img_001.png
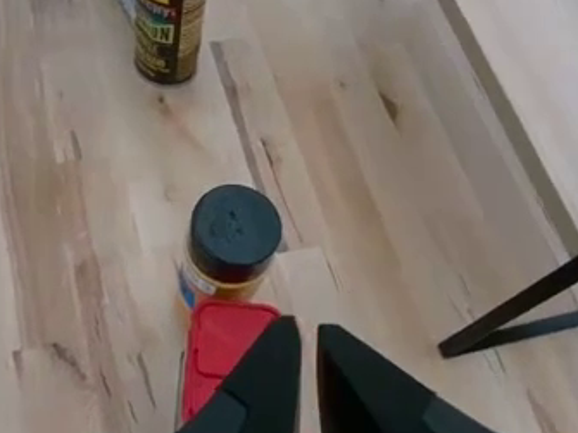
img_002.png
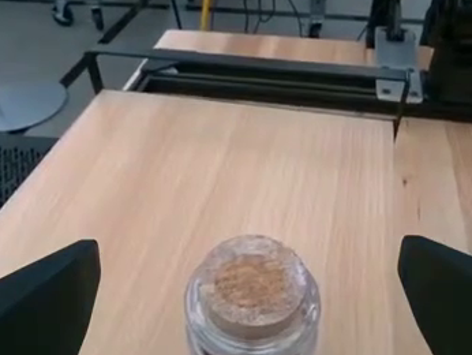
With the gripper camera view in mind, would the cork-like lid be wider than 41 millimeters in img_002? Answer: no
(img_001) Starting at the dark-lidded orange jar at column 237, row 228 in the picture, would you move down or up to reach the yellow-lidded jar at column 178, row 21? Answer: up
